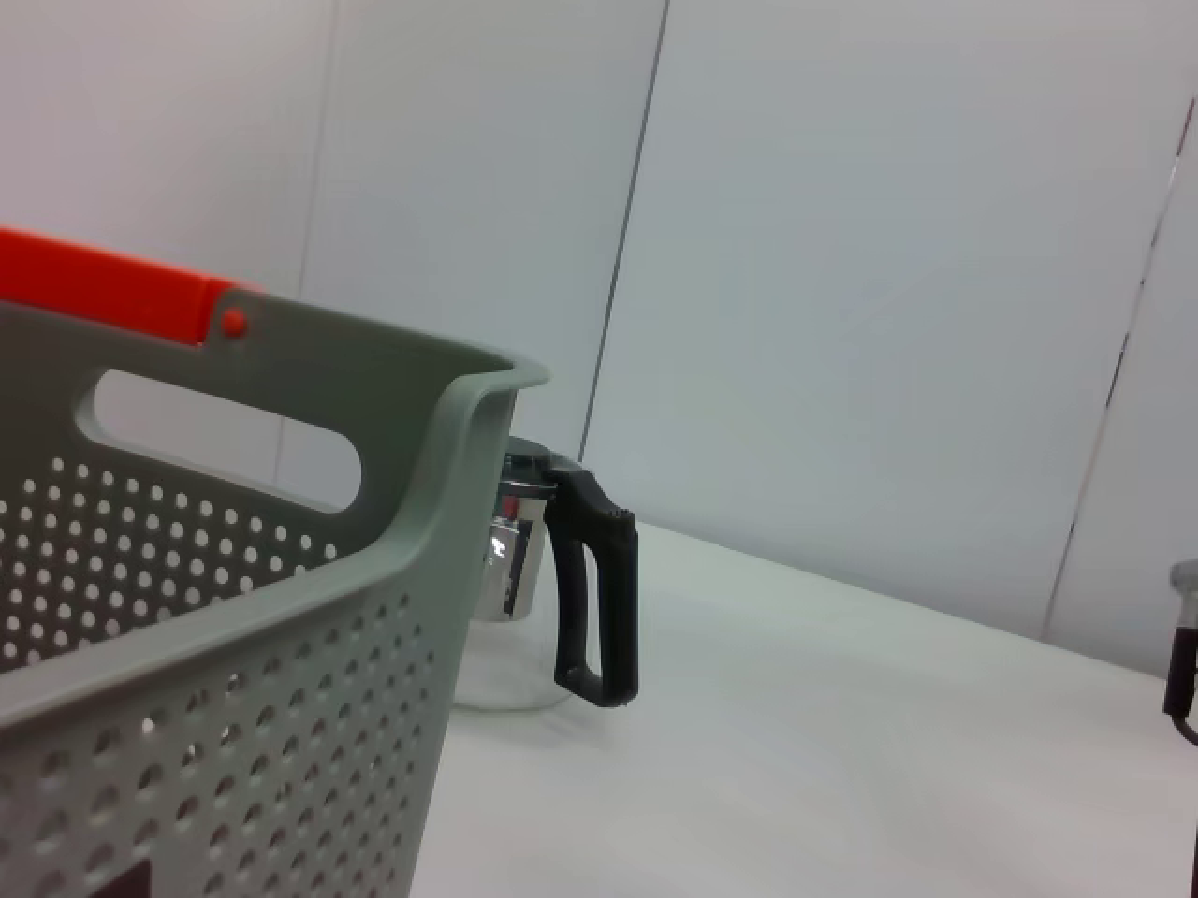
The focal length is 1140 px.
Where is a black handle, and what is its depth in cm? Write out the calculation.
Pixel: (581, 515)
Edge pixels: (588, 472), (602, 705)
Apparent size = √((602 - 588)² + (705 - 472)²) = 233 px
Actual size ≈ 10.8 cm
Depth = focal length × actual size / apparent size = 1140 × 10.8 / 233 = 52.8 cm
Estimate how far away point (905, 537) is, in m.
0.881
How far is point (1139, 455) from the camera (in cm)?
81.8
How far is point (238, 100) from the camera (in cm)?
56.5
